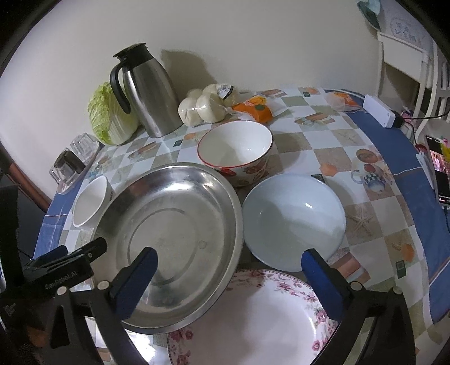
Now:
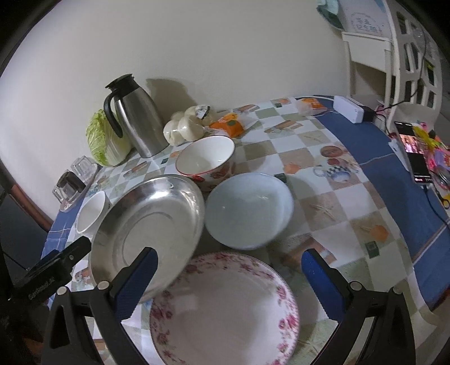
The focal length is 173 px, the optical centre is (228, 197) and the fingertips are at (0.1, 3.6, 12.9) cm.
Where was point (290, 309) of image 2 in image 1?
[328, 332]
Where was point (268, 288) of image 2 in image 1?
[307, 309]
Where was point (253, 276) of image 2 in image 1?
[291, 296]
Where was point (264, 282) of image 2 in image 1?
[303, 303]
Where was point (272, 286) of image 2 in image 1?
[311, 308]
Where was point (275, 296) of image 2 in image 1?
[313, 318]
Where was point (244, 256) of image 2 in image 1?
[287, 276]
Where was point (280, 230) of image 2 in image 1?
[332, 249]
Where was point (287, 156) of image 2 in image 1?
[323, 154]
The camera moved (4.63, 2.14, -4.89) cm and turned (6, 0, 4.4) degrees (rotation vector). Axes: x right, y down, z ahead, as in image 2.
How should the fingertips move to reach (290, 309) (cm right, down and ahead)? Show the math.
In image 1: (328, 332)
Lens distortion: too large to triangulate
Depth: about 14.8 cm
Right of the camera: about 6.6 cm
Down from the camera: about 11.9 cm
Offset = (right, down, depth) - fingertips = (6.6, 11.9, 14.8) - (0.1, 3.6, 12.9) = (6.5, 8.3, 1.9) cm
Between the fingers? no
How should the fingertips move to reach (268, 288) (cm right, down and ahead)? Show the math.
In image 1: (307, 309)
Lens distortion: too large to triangulate
Depth: about 18.1 cm
Right of the camera: about 4.8 cm
Down from the camera: about 10.7 cm
Offset = (right, down, depth) - fingertips = (4.8, 10.7, 18.1) - (0.1, 3.6, 12.9) = (4.7, 7.1, 5.2) cm
Between the fingers? no
